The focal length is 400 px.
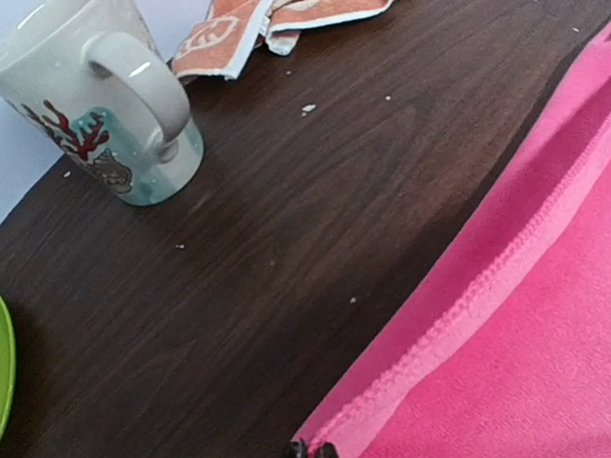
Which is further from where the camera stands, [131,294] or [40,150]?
[40,150]

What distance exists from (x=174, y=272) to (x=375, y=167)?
0.135 metres

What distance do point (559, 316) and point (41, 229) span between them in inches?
14.21

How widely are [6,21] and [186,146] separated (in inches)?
7.60

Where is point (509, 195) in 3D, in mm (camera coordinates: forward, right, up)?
(196, 111, 20)

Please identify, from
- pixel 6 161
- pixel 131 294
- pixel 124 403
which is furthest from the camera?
pixel 6 161

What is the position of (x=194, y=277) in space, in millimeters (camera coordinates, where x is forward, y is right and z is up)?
(222, -64, -28)

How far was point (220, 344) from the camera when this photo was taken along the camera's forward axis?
0.199 metres

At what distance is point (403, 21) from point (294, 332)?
0.269 metres

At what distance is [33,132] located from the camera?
0.945 feet

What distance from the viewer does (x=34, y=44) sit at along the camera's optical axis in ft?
0.606

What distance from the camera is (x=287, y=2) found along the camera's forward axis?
0.985ft

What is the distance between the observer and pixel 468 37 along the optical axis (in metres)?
0.279

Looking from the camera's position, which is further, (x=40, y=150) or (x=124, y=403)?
(x=40, y=150)

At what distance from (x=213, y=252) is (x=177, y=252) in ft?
0.082

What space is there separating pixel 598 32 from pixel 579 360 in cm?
29.5

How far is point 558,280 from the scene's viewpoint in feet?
0.563

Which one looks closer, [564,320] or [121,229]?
[564,320]

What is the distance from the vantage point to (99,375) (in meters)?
0.204

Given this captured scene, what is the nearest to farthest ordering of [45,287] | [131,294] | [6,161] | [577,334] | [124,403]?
[577,334] < [124,403] < [131,294] < [45,287] < [6,161]

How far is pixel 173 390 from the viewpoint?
0.191 meters

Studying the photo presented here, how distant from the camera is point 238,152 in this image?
26.3cm

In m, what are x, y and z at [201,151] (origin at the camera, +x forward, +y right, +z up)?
(0.267, -0.072, 0.054)
